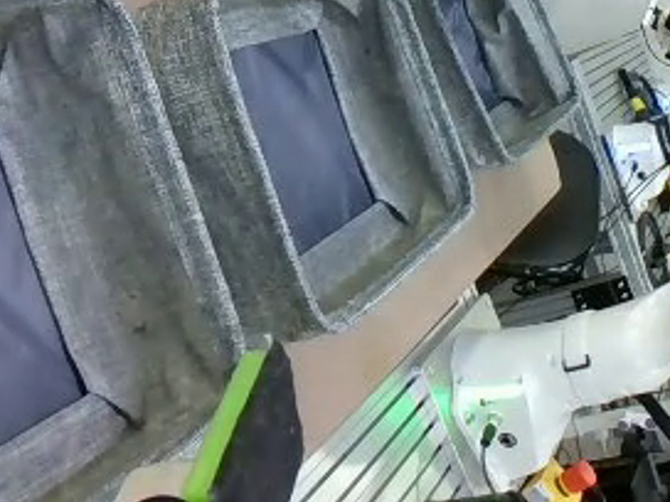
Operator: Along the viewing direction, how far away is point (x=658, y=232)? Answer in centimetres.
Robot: Approximately 217.4 centimetres.
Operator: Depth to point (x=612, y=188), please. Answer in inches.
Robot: I'd say 78.6 inches.
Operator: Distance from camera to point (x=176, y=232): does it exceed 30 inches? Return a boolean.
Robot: false
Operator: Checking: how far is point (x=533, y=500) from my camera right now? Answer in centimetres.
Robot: 110.9 centimetres from the camera.
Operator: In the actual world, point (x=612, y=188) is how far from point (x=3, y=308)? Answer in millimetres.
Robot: The distance is about 1773 millimetres.
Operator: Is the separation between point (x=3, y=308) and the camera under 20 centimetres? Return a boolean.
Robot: false
